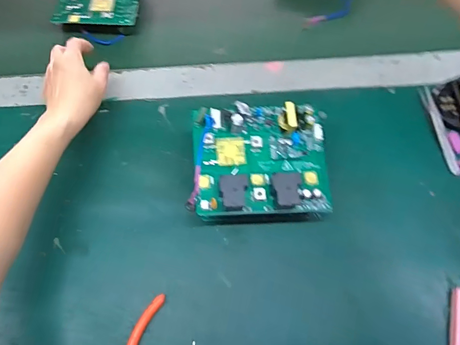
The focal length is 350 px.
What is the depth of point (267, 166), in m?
0.323
